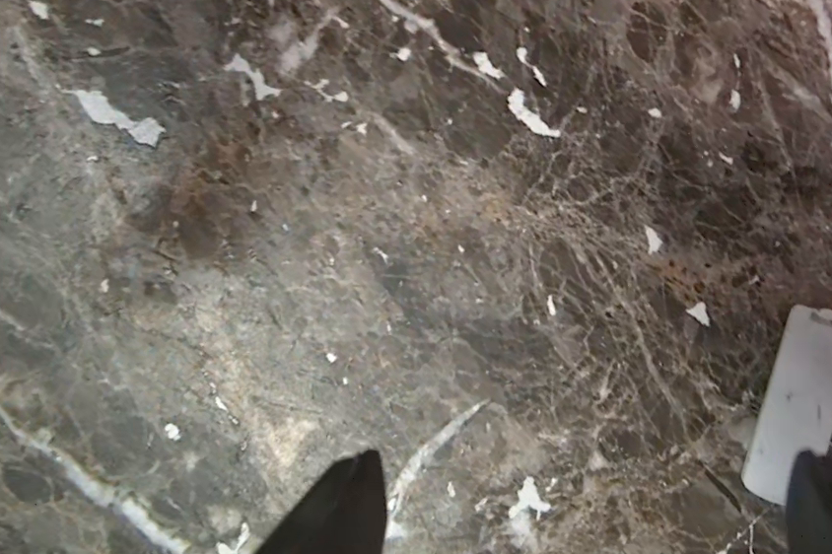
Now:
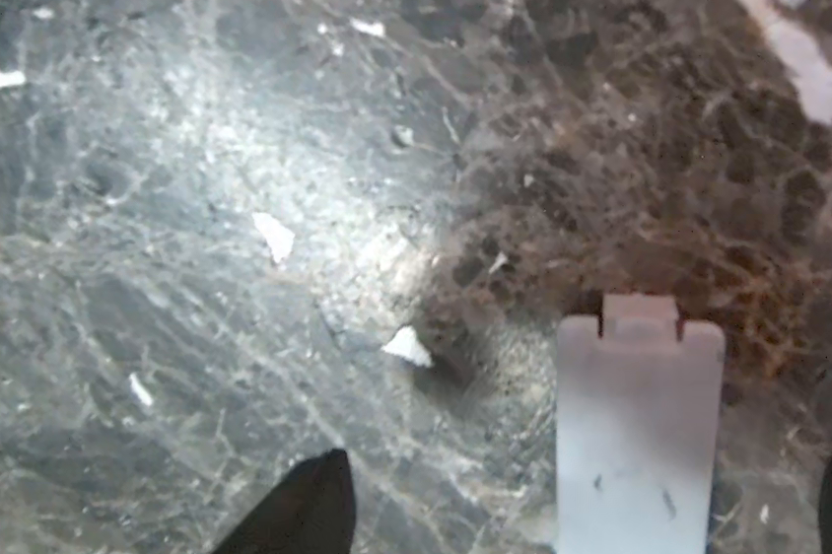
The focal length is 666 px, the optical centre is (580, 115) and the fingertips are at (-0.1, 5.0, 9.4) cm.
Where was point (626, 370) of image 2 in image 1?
[818, 336]
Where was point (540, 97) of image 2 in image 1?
[791, 208]
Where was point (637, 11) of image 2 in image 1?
out of view
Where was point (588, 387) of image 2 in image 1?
[798, 342]
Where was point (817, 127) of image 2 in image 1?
out of view
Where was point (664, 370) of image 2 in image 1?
out of view
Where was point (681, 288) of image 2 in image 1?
out of view
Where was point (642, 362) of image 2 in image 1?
[825, 333]
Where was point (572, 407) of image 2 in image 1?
[787, 351]
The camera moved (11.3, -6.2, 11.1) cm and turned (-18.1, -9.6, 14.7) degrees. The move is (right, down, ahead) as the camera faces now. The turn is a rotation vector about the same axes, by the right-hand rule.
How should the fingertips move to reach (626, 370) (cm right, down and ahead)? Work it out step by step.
Match in image 1: (818, 336)
Lens distortion: small
With the camera's turn undone = (818, 336) rotated by (18.1, 9.6, -14.7) degrees = (965, 44)
Disparity in x = 965 - 626 = 339 px
Pixels from centre = 965 - 580 = 385 px
Depth = (focal length × move right - pixels from centre × move ahead) / disparity = (666 × 11.3 - 385 × 11.1) / 339 = (7525.8 - 4273.5) / 339 = 3252.3 / 339 = 9.6 cm
Right of the camera ≈ 0.7 cm
Down from the camera ≈ 3.4 cm
Offset = (right, down, depth) - fingertips = (0.7, 3.4, 9.6) - (-0.1, 5.0, 9.4) = (0.8, -1.6, 0.2) cm
Between the fingers? maybe
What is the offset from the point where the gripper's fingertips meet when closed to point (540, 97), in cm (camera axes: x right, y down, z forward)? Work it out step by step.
Match in image 1: (791, 208)
Lens distortion: small
With the camera's turn undone = (791, 208) rotated by (18.1, 9.6, -14.7) degrees = (918, -81)
Disparity in x = 918 - 540 = 378 px
Pixels from centre = 918 - 580 = 338 px
Depth = (focal length × move right - pixels from centre × move ahead) / disparity = (666 × 11.3 - 338 × 11.1) / 378 = (7525.8 - 3751.8) / 378 = 3774 / 378 = 10.0 cm
Right of the camera = (x - centre x) × depth / focal length = (540 - 580) × 10.0 / 666 = -0.6 cm
Down from the camera = (y - centre y) × depth / focal length = (97 - 115) × 10.0 / 666 = -0.3 cm
Offset = (right, down, depth) - fingertips = (-0.6, -0.3, 10.0) - (-0.1, 5.0, 9.4) = (-0.5, -5.3, 0.6) cm
Between the fingers? no
